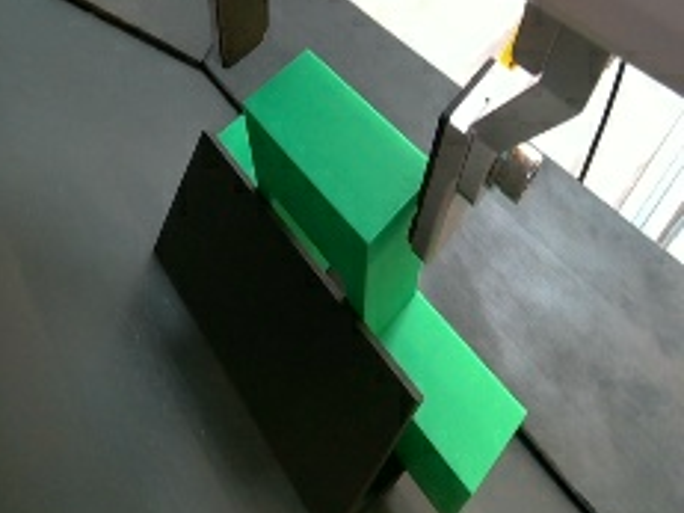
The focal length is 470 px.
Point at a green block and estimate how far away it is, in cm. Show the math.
Pixel: (344, 176)
Opposite edges: (300, 224), (407, 140)
Size in the image = √((407 - 300)² + (224 - 140)²) = 136 px
Actual size ≈ 4.2 cm
Depth = focal length × actual size / size in the image = 470 × 4.2 / 136 = 14.5 cm
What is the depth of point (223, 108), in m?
0.479
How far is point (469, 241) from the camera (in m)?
0.405
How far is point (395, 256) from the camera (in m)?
0.148
